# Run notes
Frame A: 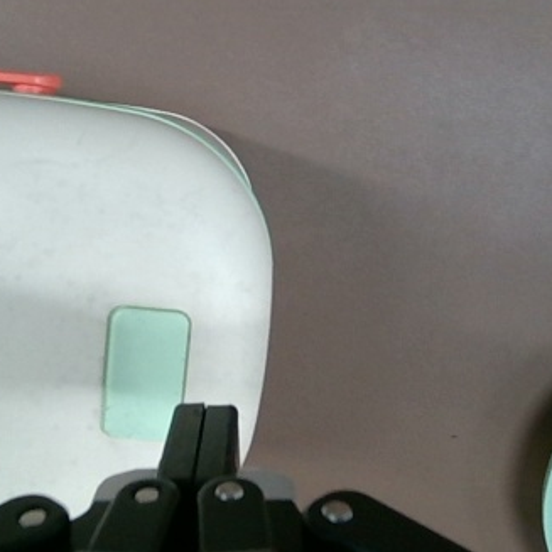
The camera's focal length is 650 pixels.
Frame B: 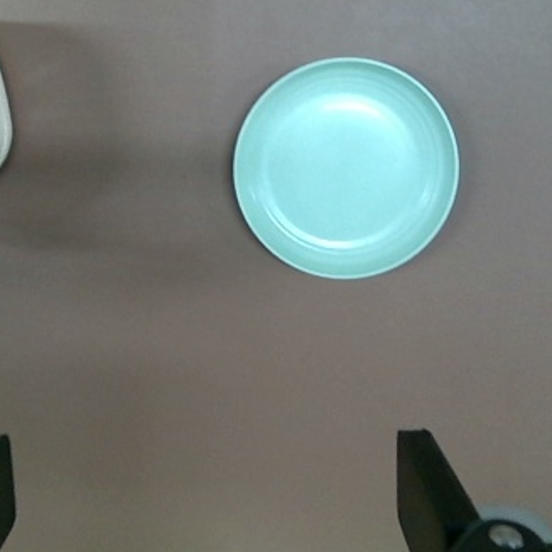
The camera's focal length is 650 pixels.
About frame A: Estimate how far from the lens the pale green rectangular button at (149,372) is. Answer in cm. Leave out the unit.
20.6
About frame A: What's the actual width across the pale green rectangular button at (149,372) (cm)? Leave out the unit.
2.6
